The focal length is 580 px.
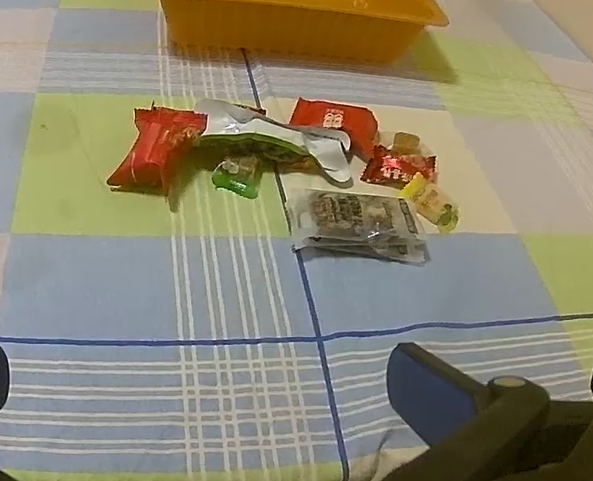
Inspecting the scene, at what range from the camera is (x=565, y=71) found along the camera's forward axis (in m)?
0.625

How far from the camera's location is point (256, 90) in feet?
1.548

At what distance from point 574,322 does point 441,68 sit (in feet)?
0.980

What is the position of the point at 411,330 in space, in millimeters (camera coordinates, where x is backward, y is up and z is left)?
(-339, -53, -69)

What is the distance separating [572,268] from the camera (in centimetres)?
40.3

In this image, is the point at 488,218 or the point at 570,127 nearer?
the point at 488,218

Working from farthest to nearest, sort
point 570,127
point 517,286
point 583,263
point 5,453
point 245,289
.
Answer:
point 570,127 → point 583,263 → point 517,286 → point 245,289 → point 5,453

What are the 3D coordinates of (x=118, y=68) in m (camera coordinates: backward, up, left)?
(-0.454, 0.144, 0.146)

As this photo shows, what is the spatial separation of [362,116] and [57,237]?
0.240m

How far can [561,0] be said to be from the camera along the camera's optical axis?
71.4 cm

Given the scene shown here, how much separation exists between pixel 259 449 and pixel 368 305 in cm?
11.3

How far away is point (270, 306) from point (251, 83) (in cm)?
22.4

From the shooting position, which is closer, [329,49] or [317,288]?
[317,288]

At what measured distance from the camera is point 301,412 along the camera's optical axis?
0.955 ft

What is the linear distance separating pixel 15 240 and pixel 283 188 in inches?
7.11

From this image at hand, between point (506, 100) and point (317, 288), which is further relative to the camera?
point (506, 100)

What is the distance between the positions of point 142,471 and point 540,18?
0.752 m

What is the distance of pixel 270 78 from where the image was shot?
0.485 metres

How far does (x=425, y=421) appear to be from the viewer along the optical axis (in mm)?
119

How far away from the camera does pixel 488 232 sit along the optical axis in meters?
0.409

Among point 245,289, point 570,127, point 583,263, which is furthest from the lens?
point 570,127

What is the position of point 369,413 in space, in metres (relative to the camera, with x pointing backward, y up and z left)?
(-0.295, -0.090, -0.040)

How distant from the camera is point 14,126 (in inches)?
14.98
